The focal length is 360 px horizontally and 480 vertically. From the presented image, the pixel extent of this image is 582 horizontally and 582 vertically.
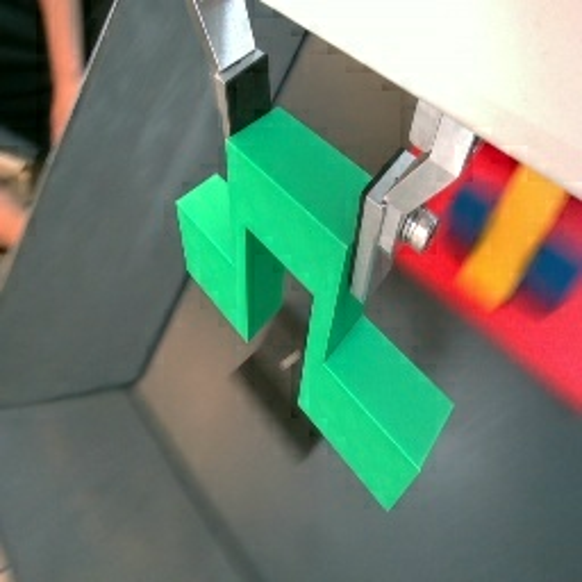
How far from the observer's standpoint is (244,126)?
0.505ft

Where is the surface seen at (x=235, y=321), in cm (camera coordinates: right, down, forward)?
(-3.0, 1.4, 21.8)

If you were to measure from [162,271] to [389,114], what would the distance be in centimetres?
35.4

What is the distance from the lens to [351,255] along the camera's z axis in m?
0.130

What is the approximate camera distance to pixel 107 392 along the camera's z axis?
55.6 centimetres

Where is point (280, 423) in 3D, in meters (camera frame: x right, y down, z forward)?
(-0.005, 0.120, 0.425)

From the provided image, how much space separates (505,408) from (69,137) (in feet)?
1.882

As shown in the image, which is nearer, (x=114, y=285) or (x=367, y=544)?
(x=367, y=544)

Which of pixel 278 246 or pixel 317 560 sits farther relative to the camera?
pixel 317 560

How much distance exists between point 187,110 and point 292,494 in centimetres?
40.6

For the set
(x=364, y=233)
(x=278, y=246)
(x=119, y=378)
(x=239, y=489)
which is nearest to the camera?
(x=364, y=233)

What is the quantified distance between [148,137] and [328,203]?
423mm

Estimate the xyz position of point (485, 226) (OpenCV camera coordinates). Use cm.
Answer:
(17.9, -4.3, 31.5)

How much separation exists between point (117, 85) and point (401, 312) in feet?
1.380

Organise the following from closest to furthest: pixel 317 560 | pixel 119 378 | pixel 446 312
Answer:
1. pixel 446 312
2. pixel 317 560
3. pixel 119 378

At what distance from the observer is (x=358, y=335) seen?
0.175 m

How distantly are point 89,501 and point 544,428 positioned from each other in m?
0.543

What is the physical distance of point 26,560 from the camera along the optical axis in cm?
42.7

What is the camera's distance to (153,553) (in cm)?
45.0

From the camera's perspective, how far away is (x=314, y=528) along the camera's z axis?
1.399 feet

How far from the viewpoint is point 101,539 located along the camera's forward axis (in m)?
0.449

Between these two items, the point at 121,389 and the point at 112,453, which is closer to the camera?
the point at 112,453

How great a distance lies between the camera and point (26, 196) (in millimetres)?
911
